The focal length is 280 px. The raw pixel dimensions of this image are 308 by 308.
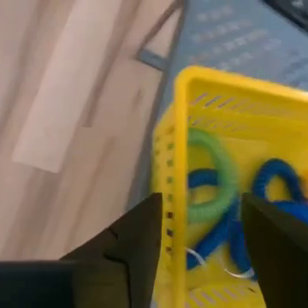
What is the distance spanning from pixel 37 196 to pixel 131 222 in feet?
0.659

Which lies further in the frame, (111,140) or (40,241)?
(111,140)

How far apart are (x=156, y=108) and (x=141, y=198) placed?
98 millimetres

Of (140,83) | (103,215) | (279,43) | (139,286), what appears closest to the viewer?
(139,286)

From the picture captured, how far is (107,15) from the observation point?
0.294 meters

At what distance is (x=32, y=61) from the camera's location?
10.37 inches

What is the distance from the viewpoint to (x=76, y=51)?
0.914ft

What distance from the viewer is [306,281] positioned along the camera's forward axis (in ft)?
0.203

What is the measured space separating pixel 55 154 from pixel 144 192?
0.094 meters

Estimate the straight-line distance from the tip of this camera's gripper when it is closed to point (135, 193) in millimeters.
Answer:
184

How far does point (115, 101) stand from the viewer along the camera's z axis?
0.947 feet

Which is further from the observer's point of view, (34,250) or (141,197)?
(141,197)

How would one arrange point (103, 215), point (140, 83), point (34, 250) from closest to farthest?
point (34, 250) < point (103, 215) < point (140, 83)

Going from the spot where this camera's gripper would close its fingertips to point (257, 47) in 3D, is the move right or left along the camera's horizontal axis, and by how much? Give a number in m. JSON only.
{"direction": "right", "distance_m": 0.121}

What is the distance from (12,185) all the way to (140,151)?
0.389ft

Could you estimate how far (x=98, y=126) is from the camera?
0.280 meters

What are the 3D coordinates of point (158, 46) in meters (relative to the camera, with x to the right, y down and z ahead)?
(0.006, -0.120, 0.313)

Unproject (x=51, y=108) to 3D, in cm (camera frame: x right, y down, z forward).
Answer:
(-9.3, -4.2, 26.6)

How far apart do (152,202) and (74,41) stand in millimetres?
235

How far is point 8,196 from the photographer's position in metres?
0.246

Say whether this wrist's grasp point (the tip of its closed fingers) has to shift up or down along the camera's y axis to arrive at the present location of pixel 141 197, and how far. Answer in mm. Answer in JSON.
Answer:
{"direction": "down", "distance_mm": 25}

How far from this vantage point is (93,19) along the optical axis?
0.288m

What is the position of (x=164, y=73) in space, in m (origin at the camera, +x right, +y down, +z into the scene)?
(0.013, -0.090, 0.312)

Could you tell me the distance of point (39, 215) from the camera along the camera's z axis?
0.831 ft

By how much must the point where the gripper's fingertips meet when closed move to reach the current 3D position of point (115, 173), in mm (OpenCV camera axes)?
(-59, 0, 174)

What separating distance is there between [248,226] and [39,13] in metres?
0.273
